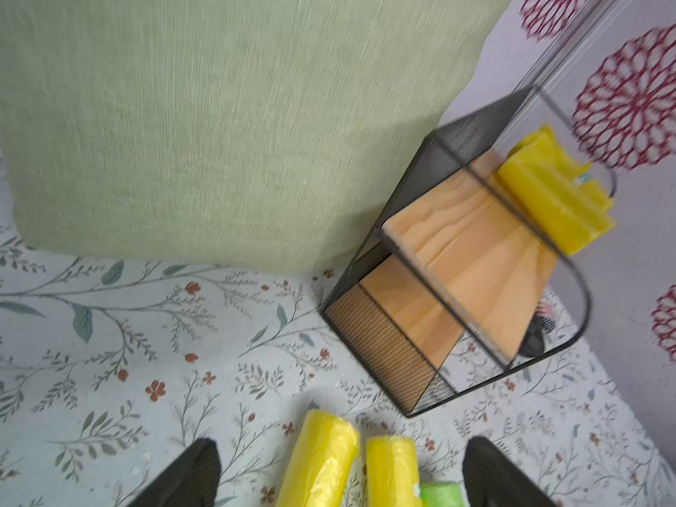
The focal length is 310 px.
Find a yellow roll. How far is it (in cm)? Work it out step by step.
Location: (325, 451)
Edge pixels: (282, 482), (340, 502)
Size in pixels = √((340 − 282)² + (502 − 482)²) = 61 px
Real size ≈ 5.3 cm
Distance from the camera = focal length × real size ÷ size in pixels = 310 × 5.3 ÷ 61 = 26.9 cm
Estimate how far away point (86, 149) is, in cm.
20.8
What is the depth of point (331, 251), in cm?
35.3
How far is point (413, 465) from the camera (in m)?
0.30
